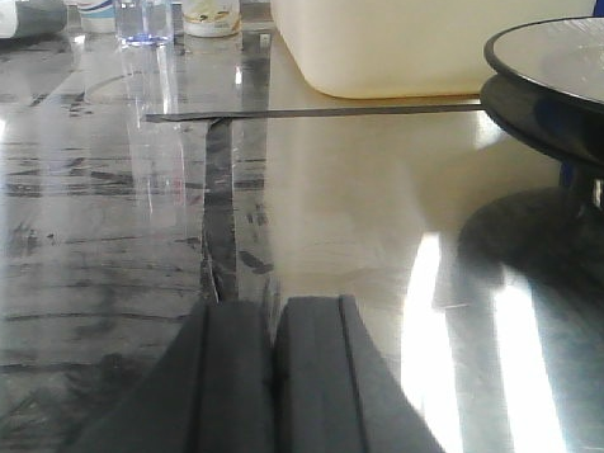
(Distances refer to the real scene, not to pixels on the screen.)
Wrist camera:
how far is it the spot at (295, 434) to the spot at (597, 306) They're about 21.6 cm apart.
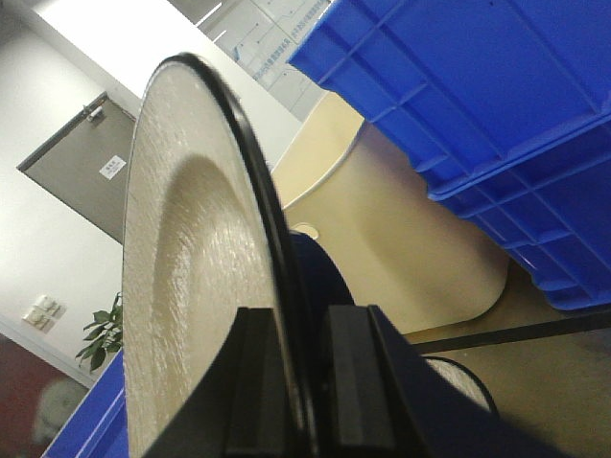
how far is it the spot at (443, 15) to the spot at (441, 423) They're about 27.1 cm apart.
